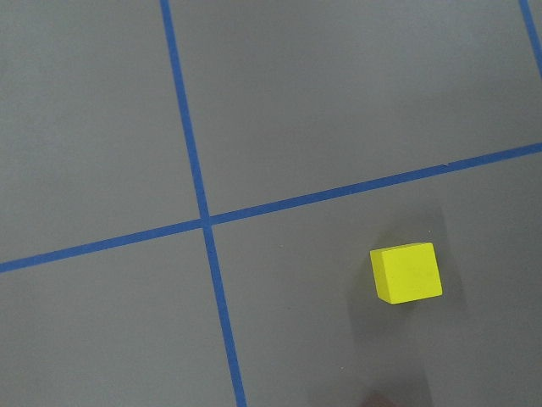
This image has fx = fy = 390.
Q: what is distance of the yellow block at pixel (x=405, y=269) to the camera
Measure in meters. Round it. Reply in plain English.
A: The distance between the lens and the yellow block at pixel (x=405, y=269) is 0.36 meters.
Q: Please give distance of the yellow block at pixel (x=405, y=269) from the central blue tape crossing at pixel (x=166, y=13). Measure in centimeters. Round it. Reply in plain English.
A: The direct distance between the yellow block at pixel (x=405, y=269) and the central blue tape crossing at pixel (x=166, y=13) works out to 37 centimeters.
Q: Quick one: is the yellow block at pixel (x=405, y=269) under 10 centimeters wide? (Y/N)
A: Y
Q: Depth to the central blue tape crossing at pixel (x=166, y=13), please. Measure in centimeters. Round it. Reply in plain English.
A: From where the picture was taken, the central blue tape crossing at pixel (x=166, y=13) is about 44 centimeters away.
